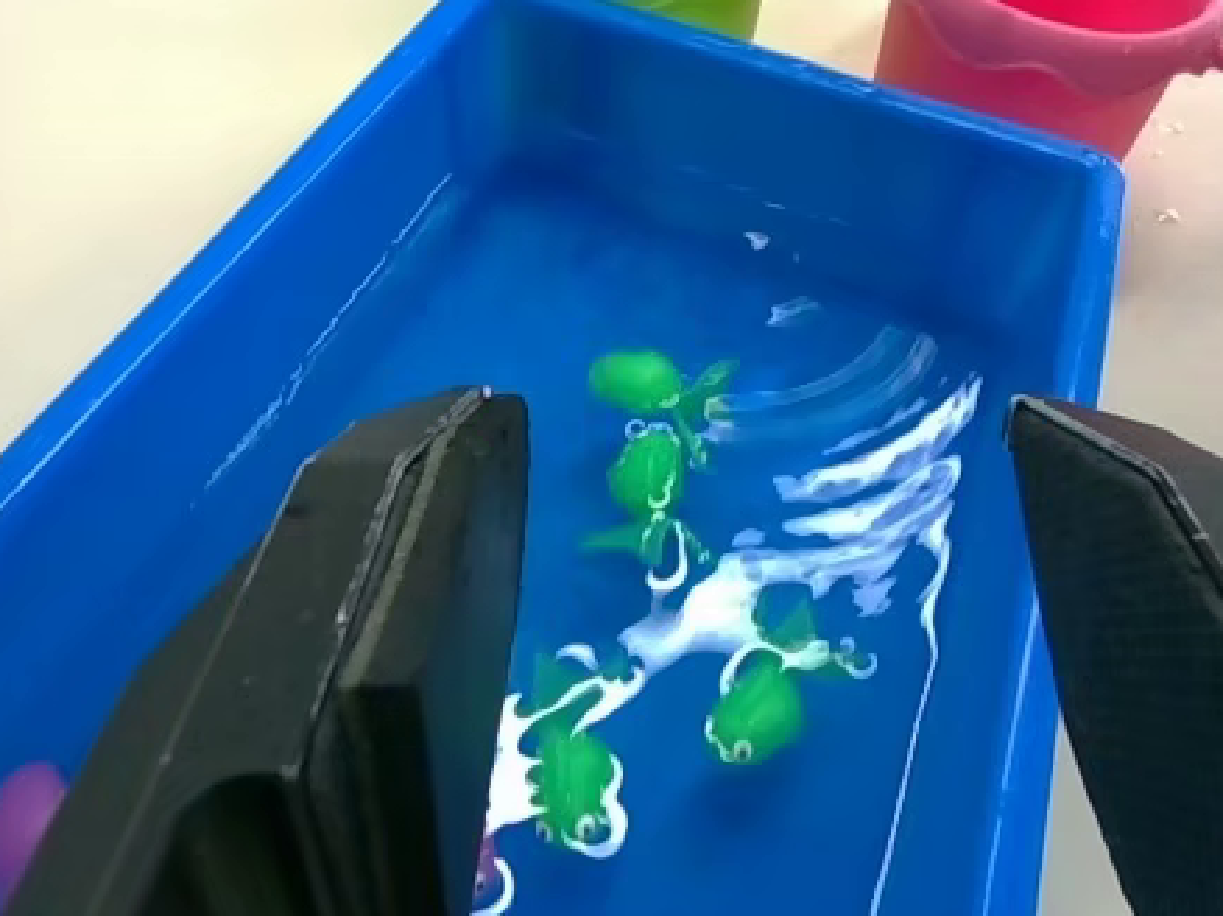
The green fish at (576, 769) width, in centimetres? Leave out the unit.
1.5
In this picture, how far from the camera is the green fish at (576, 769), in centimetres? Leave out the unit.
21.5
